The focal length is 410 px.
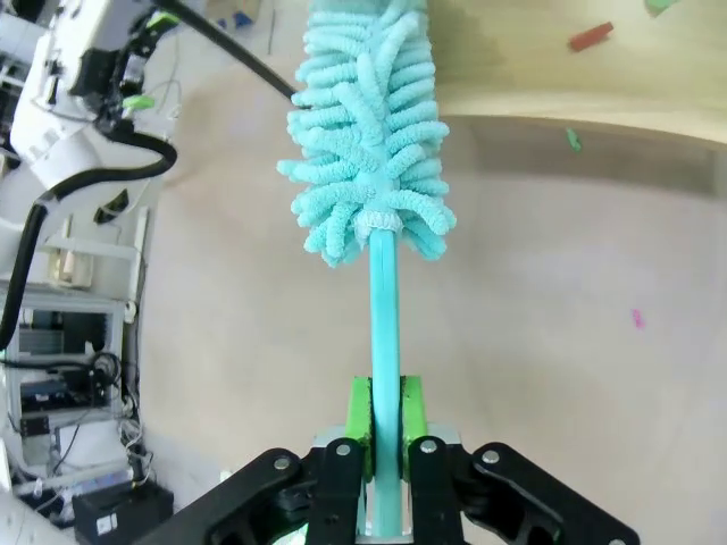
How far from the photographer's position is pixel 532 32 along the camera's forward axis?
9.45 inches

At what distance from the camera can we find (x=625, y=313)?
343 mm

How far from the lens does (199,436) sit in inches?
21.47

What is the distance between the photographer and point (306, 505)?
0.316ft

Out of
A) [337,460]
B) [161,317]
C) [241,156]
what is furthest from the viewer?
[161,317]

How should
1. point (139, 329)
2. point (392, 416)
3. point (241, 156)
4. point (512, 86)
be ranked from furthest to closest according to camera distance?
point (139, 329)
point (241, 156)
point (512, 86)
point (392, 416)

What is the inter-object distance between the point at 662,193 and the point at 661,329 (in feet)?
0.450

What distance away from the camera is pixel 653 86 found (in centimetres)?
20.4

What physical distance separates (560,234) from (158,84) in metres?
2.433

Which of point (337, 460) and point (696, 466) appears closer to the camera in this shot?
point (337, 460)

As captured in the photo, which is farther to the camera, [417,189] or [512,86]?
[512,86]

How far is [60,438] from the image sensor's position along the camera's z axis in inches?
59.31

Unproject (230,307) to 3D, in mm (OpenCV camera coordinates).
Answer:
(-178, 33, 531)

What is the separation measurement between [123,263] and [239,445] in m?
1.812

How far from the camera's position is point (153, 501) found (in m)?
1.657

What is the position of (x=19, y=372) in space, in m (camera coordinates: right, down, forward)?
(-1.462, 0.386, 1.279)

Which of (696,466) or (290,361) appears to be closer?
(696,466)

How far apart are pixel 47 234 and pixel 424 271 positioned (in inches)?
19.20

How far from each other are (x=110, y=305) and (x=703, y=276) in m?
2.156

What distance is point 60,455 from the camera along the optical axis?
1.503 m

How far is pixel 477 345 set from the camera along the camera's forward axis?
401 millimetres

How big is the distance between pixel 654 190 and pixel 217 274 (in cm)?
54.6

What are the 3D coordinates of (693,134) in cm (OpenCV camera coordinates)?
(21.6, -9.7, 19.2)
